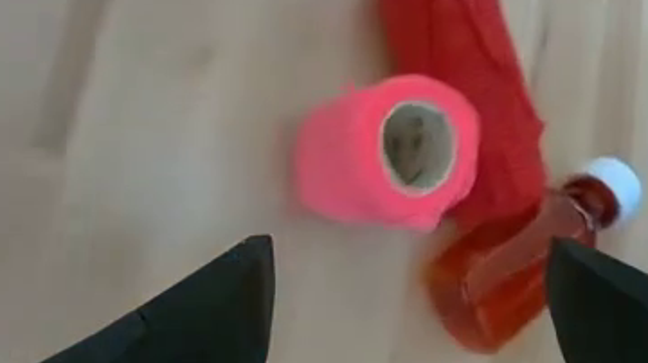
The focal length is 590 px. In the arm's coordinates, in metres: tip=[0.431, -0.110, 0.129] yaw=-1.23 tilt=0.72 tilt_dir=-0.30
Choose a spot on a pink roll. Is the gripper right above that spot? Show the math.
Pink roll: pixel (386, 150)
Where the gripper would land: (243, 272)
Error right in the picture ≈ 0.031 m
Error up in the picture ≈ 0.039 m
Picture right, in the arm's axes = (cos(yaw), sin(yaw)) = (cos(-1.23), sin(-1.23)) = (0.334, -0.942)
Picture up, in the arm's axes = (-sin(yaw), cos(yaw)) = (0.942, 0.334)
Move = error right × picture right + error up × picture up = 0.031 × (0.334, -0.942) + 0.039 × (0.942, 0.334) = (0.047, -0.016) m
Target = tip + move = (0.431, -0.110) + (0.047, -0.016) = (0.478, -0.126) m
Length of the move = √(0.047² + (-0.016)²) = 0.050 m
Lined up (within 0.02 m)? 0.050 ≥ 0.02, so no
